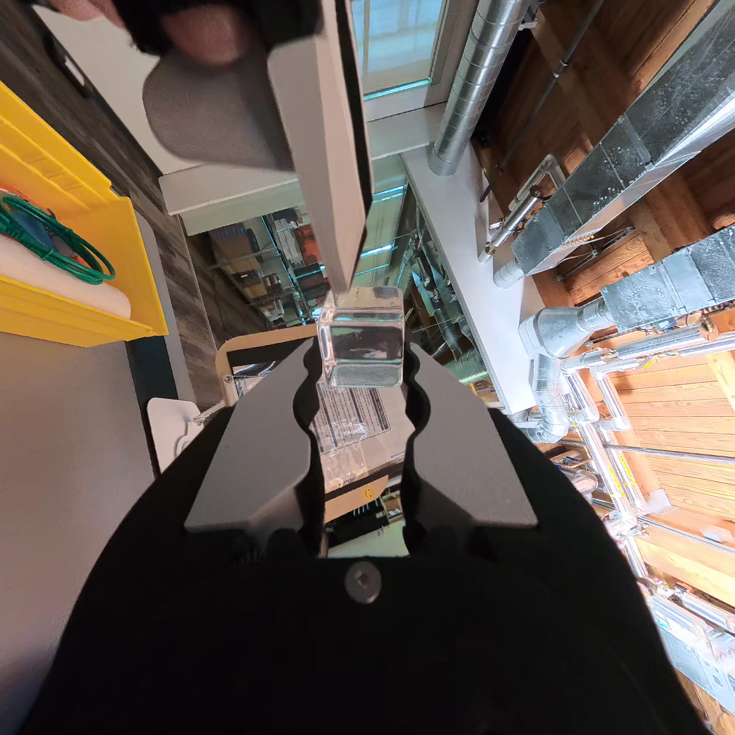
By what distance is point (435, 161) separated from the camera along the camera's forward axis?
3.131 metres

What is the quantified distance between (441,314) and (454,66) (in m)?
2.708

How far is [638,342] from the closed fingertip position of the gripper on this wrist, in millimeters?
2390

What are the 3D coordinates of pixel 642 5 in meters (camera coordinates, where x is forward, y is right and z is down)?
(1.858, 1.657, -2.179)

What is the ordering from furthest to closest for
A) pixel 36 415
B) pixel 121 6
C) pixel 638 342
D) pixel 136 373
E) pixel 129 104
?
pixel 129 104, pixel 638 342, pixel 136 373, pixel 36 415, pixel 121 6

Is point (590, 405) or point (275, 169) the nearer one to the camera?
point (275, 169)

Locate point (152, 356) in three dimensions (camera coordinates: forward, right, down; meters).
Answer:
(0.559, -0.390, -0.020)

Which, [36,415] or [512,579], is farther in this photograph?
[36,415]

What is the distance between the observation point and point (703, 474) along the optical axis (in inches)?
94.93

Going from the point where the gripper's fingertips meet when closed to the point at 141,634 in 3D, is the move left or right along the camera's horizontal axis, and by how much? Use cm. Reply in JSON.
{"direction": "left", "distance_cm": 3.1}

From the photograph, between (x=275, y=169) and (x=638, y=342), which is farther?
(x=638, y=342)

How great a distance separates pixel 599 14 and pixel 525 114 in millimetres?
785

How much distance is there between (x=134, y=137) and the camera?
8.422 feet

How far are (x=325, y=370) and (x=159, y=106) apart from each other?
0.102 meters

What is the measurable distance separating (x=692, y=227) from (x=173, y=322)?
9.148 feet

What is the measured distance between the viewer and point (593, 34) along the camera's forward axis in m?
2.102

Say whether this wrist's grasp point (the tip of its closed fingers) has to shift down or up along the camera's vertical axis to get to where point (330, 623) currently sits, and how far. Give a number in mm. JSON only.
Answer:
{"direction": "down", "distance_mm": 51}

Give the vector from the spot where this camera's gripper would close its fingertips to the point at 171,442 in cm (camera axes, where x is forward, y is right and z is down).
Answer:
(36.9, -33.0, 14.0)

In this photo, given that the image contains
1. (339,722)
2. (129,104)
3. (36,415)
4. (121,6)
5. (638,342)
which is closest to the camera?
(339,722)

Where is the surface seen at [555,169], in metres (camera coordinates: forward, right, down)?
(2.206, 1.346, -1.420)

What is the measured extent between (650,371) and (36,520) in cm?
348.3

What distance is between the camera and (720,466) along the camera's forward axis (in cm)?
226.3

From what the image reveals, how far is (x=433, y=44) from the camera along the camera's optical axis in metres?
2.761

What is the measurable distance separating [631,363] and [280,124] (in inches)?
112.62

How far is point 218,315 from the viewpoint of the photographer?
336.0 cm

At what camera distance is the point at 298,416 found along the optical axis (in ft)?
0.300

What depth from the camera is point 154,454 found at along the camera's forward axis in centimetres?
48.1
